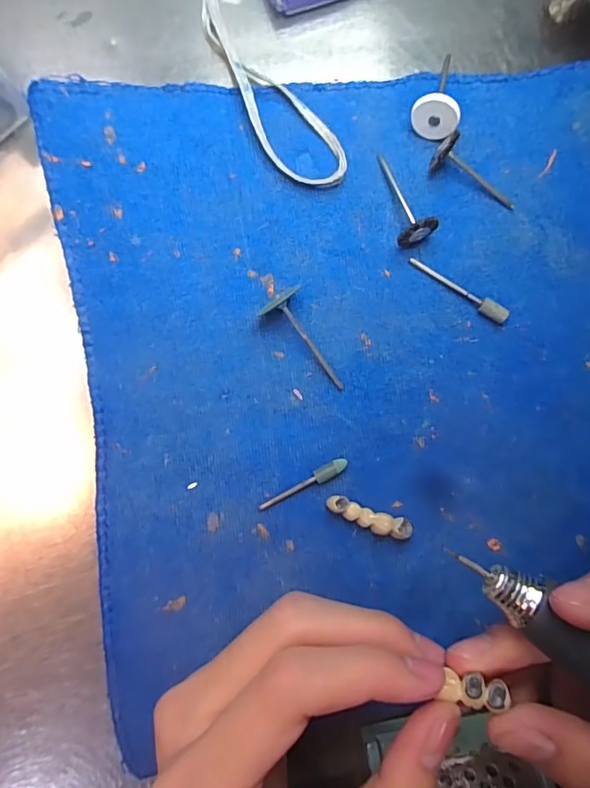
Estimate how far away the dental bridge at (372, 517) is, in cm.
21.4
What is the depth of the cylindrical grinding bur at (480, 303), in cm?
22.1
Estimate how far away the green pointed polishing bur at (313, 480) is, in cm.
21.3
